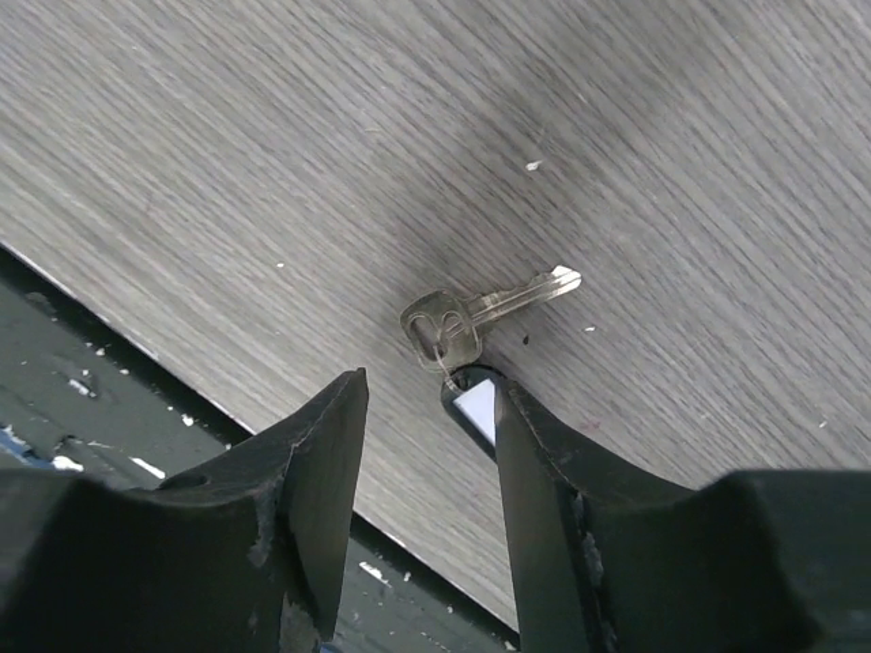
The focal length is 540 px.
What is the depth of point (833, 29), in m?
0.12
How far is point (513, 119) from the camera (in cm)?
13.4
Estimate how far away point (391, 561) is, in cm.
20.0
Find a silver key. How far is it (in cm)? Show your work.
Pixel: (445, 325)
Edges: (412, 347), (566, 268)
Size in the image = √((566 − 412)² + (347 − 268)²) = 173 px
True size ≈ 5.0 cm
Depth = focal length × true size / size in the image = 540 × 5.0 / 173 = 15.6 cm
